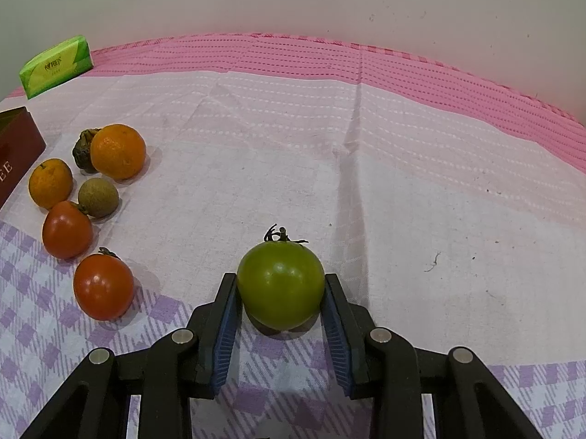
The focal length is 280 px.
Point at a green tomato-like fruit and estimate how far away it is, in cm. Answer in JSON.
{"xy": [278, 274], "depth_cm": 9.9}
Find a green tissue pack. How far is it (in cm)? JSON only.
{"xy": [64, 61], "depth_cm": 31.4}
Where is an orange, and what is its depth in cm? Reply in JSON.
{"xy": [118, 146], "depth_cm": 15.6}
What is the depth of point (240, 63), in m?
0.299
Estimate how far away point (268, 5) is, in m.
0.341
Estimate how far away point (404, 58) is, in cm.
32.7
